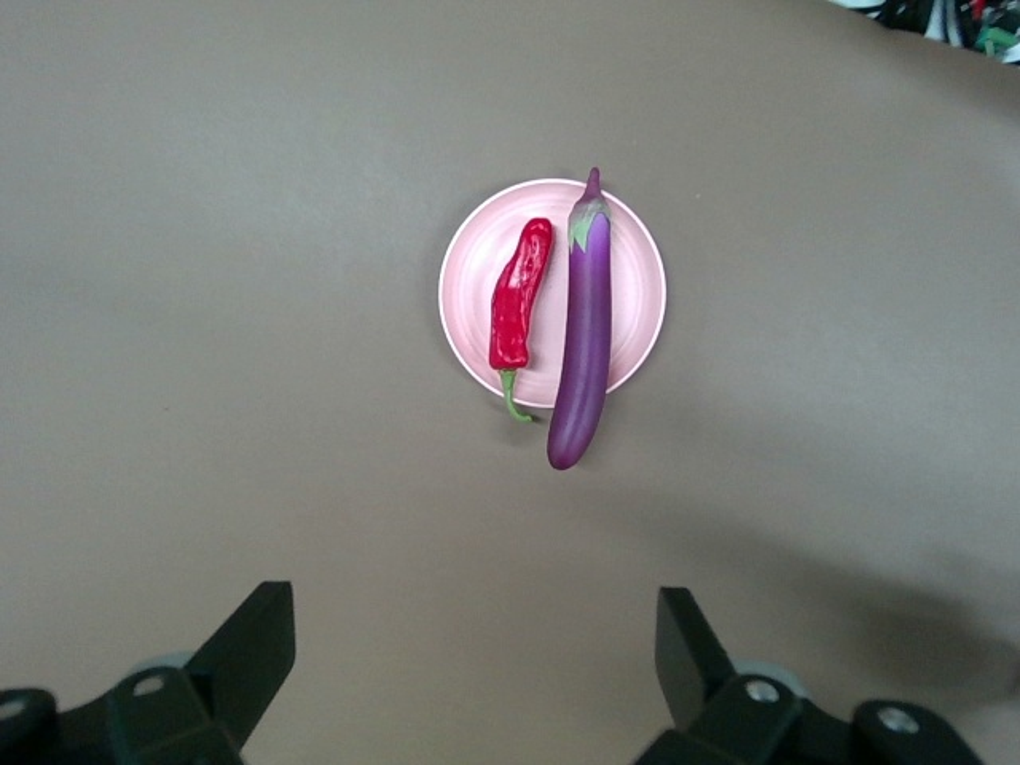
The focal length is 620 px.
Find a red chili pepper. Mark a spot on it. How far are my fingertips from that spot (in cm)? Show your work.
Where the fingertips would meet: pixel (476, 622), depth ≈ 16.4 cm
Red chili pepper: pixel (518, 282), depth ≈ 52.8 cm
Ahead = object depth - fingertip depth = 52.8 - 16.4 = 36.4 cm
Right of the fingertips ≈ 1.3 cm
Down from the fingertips ≈ -15.3 cm
Total distance = sqrt(ahead^2 + right^2 + down^2) = sqrt(36.4^2 + 1.3^2 + (-15.3)^2) = 39.5 cm
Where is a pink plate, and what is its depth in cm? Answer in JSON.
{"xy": [480, 251], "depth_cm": 55.6}
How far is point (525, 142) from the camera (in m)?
0.550
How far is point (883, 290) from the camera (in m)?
0.560
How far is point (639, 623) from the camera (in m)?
0.607
